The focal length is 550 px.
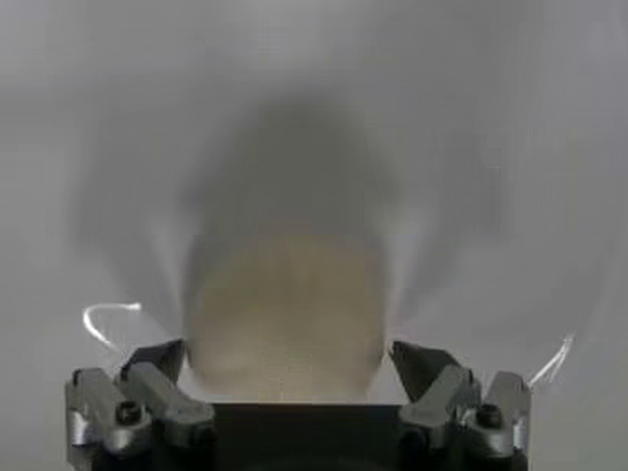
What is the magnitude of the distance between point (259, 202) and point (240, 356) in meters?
0.072

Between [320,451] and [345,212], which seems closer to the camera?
[320,451]

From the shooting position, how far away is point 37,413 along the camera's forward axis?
223 millimetres

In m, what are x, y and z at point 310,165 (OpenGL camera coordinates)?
(-0.002, 0.030, -0.237)

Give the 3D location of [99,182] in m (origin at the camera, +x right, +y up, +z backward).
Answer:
(-0.091, 0.022, -0.223)

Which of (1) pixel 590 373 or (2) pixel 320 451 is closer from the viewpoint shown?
(2) pixel 320 451

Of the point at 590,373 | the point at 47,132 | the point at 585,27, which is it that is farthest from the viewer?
the point at 590,373

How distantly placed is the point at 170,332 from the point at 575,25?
0.221 m

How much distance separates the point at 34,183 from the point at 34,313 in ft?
0.180

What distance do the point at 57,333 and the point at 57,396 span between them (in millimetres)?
27

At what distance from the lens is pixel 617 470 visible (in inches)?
11.27

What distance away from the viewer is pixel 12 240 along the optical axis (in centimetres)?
21.7

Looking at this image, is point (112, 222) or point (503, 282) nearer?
point (112, 222)

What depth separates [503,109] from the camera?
246 millimetres

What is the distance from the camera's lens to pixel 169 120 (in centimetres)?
22.5

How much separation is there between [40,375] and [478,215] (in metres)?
0.204

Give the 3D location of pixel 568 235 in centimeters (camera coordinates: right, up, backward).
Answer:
(11.6, 0.0, -26.1)

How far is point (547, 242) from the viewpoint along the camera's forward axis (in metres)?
0.259

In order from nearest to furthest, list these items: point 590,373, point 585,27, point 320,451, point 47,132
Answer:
point 320,451 < point 47,132 < point 585,27 < point 590,373

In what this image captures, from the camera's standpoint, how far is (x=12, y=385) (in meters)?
0.218

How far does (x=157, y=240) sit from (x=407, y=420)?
129 millimetres

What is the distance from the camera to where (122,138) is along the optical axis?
22.2 centimetres

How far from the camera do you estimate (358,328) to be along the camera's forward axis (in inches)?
9.67
